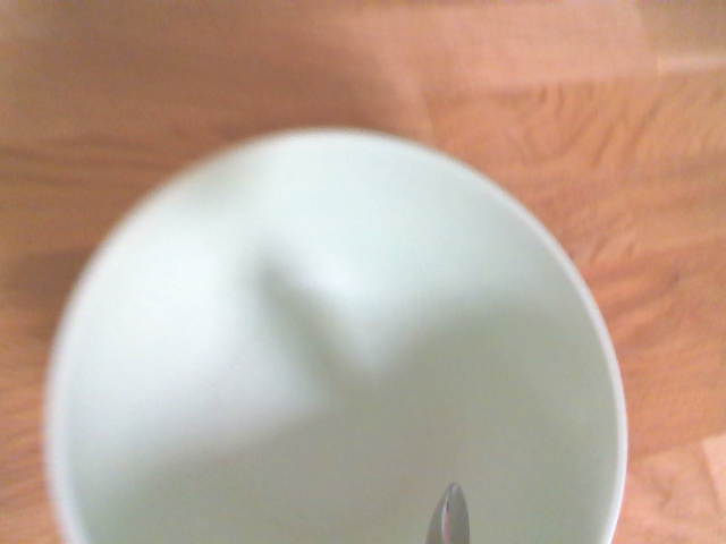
Query: How far does the surface at [492, 67] lie from the point of view of this shot, in cm? Digits only.
Result: 39.9
Query: How far away from the viewer does the blurred bowl at [285, 341] sit, in cm? Digits only.
Result: 32.3
Query: Which one is less deep in the scene, the surface at [27, 218] or the surface at [582, 35]?
Result: surface at [27, 218]
Query: Under 40 centimeters from the camera, the surface at [56, 313]?
Result: yep
Query: Is the separation between the surface at [305, 493] and the camera under 22 centimeters?
Result: nope
Query: depth from camera for the surface at [294, 417]
Report lengths in cm. Digits only.
Result: 31.8
Query: Are the camera and the surface at [284, 516] separated by more than 55 centimeters?
Result: nope
Query: Work out how far the surface at [27, 218] is from the blurred bowl at [285, 341]. Report lengths in cm. Digits only.
Result: 12.7
